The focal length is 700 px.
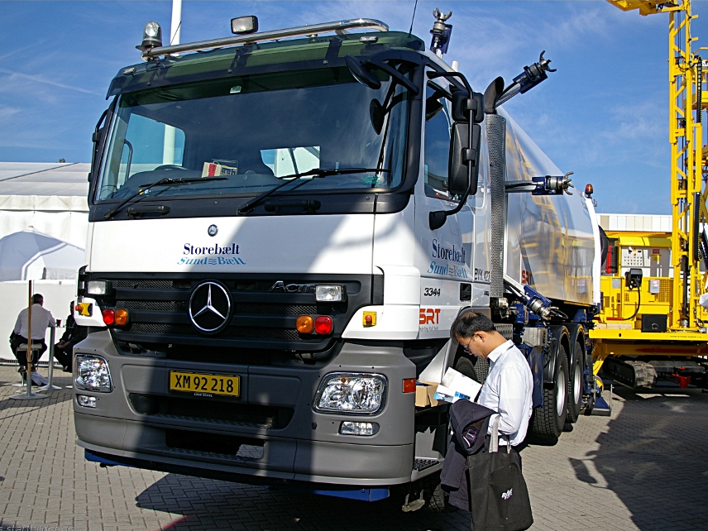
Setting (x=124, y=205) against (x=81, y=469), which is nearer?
(x=124, y=205)

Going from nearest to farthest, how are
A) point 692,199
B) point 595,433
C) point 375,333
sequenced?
point 375,333 → point 595,433 → point 692,199

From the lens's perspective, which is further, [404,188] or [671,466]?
[671,466]

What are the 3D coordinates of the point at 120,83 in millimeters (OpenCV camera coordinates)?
(-1758, -1366, 5302)

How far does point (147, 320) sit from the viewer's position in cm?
468

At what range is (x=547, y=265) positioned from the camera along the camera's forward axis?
811 centimetres

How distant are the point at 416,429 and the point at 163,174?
8.03 feet

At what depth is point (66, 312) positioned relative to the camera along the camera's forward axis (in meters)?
15.0

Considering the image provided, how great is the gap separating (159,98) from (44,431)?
16.4 ft

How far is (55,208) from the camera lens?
19.0 metres

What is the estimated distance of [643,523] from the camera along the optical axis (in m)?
5.35

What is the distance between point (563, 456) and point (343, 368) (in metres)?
4.49

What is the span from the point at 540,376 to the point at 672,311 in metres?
6.68

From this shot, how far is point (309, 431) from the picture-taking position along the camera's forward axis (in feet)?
13.5

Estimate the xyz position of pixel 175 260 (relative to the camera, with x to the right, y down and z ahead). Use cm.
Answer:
(-117, -4, 463)

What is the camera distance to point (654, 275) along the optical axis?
47.8ft

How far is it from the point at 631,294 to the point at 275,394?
450 inches

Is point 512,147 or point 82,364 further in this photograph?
point 512,147

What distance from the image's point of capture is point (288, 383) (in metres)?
4.19

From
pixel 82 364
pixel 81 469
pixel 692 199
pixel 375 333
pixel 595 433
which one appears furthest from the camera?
pixel 692 199

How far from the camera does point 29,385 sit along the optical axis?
35.0ft

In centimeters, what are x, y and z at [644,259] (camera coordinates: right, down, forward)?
(609, -13, 1470)

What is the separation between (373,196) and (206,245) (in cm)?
116
